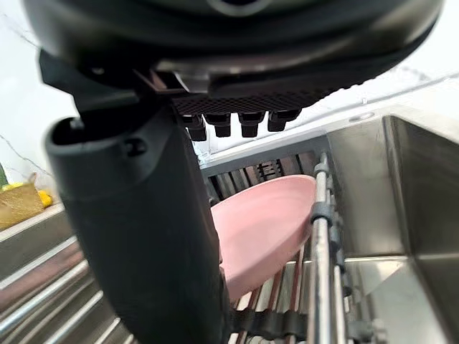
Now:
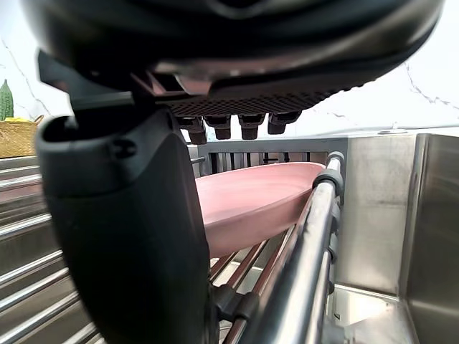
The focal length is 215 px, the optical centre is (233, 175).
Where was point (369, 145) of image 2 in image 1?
[345, 135]
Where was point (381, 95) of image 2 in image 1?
hidden
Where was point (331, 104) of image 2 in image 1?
hidden
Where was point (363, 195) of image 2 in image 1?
[352, 178]
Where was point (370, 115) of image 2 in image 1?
[340, 96]
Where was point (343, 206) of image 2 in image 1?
[337, 192]
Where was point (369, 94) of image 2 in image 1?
hidden
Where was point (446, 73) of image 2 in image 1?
hidden
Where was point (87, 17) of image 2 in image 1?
on the gripper
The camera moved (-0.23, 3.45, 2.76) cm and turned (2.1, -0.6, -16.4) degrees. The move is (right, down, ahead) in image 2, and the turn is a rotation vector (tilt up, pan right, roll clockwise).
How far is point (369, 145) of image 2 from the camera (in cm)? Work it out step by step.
Same point in image 1: (345, 135)
Lens distortion: small
Without the rotation = (345, 135) rotated by (-2.1, 0.6, 16.4) degrees = (353, 176)
Parallax in y = 176 - 145 = 31 px
Pixels from centre = 176 - 175 = 1 px
Depth = (focal length * move down - pixels from centre * move ahead) / parallax = (215 * 3.45 - 1 * 2.76) / 31 = (741.75 - 2.76) / 31 = 738.99 / 31 = 23.8 cm
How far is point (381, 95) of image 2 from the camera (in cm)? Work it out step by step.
Same point in image 1: hidden, so can't triangulate
Depth ≈ 35.0 cm
